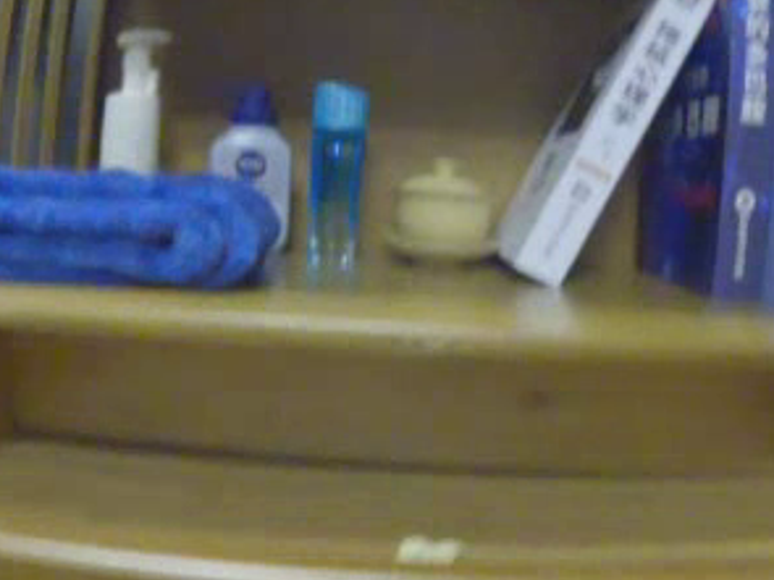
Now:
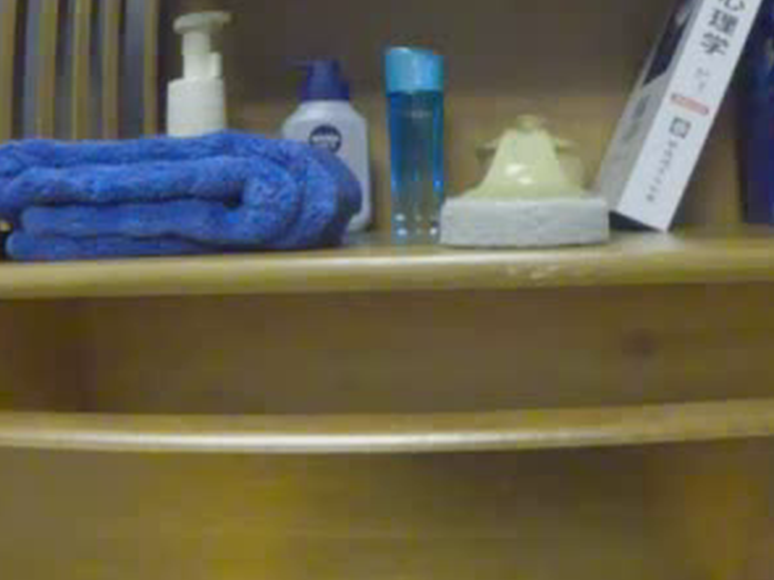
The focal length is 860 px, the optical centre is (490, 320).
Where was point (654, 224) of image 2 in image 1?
[548, 281]
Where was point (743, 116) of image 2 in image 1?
[646, 177]
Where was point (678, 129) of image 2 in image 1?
[579, 194]
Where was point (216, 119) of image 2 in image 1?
[150, 139]
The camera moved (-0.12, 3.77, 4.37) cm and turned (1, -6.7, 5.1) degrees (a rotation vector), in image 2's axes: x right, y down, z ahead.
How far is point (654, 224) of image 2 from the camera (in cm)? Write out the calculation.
In image 1: (548, 281)
Lens distortion: too large to triangulate
Depth ≈ 50.2 cm
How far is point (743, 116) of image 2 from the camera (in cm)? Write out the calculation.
In image 1: (646, 177)
Lens distortion: too large to triangulate
Depth ≈ 62.3 cm
